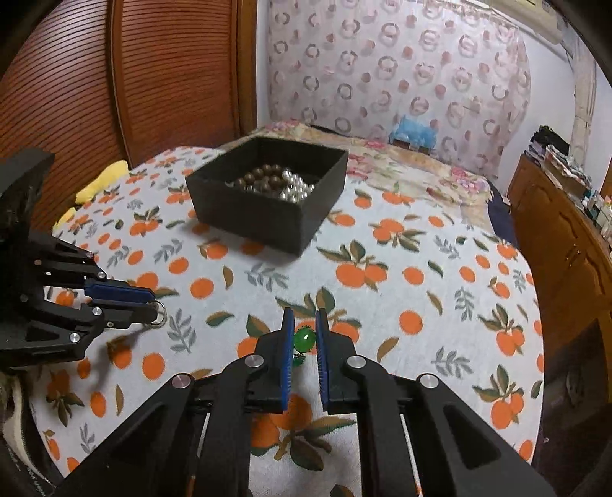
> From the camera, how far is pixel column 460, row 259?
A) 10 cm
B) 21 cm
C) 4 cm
B
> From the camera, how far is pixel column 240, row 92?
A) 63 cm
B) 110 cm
B
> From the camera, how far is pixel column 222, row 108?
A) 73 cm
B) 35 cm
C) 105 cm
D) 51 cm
C
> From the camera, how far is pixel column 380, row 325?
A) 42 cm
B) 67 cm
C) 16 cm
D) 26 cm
C
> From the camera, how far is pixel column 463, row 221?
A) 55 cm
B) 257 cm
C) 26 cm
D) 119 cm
C
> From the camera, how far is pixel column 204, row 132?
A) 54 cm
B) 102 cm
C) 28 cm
B
